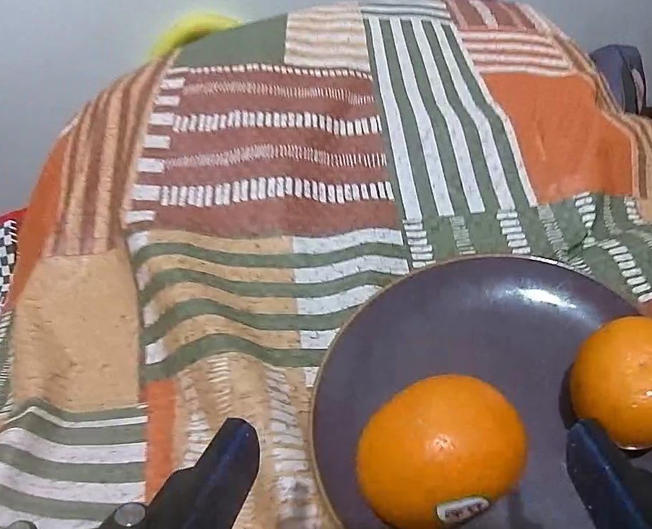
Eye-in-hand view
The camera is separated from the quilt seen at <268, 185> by 12.4 in.
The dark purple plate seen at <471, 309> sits 9.3 in from the camera.
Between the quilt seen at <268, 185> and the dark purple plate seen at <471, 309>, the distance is 6.6 in.
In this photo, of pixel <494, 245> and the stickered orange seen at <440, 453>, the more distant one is pixel <494, 245>.
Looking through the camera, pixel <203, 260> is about 10.8 in away.
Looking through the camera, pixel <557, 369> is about 8.0 in away.
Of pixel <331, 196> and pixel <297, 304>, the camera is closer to pixel <297, 304>.
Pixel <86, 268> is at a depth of 12.0 in.
